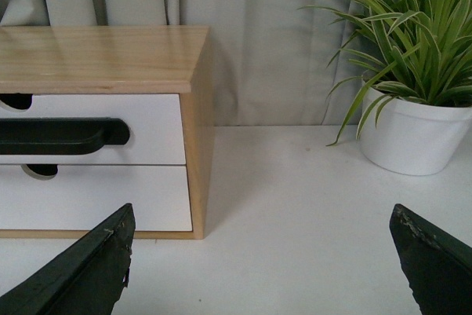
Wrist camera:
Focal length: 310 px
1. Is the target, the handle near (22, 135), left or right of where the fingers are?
Left.
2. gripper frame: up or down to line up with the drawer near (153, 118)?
Down.
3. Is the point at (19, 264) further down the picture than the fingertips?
Yes.
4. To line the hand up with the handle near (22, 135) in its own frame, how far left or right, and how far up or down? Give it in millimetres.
Left: 205 millimetres and down: 72 millimetres.
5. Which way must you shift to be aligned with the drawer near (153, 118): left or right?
Left.
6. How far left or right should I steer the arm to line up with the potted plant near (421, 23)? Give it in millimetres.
Right: 224 millimetres.
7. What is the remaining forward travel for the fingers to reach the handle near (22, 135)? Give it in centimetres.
17.9 centimetres.
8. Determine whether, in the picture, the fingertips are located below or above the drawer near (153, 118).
Below.
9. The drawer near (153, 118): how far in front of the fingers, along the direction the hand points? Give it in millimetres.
197 millimetres.
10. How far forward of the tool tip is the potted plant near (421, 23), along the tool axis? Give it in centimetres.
32.4 centimetres.
